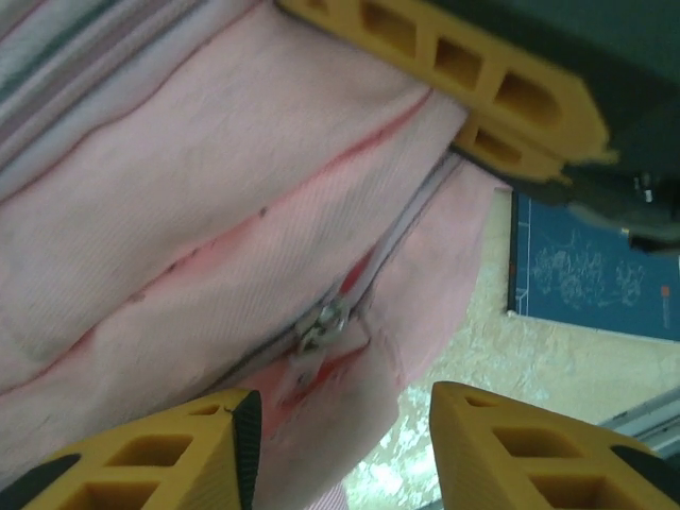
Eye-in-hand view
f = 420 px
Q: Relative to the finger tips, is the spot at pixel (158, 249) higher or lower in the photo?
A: The spot at pixel (158, 249) is higher in the photo.
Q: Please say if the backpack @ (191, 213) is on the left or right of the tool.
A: My answer: left.
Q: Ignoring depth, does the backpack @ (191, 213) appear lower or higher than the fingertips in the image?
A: The backpack @ (191, 213) is higher in the image.
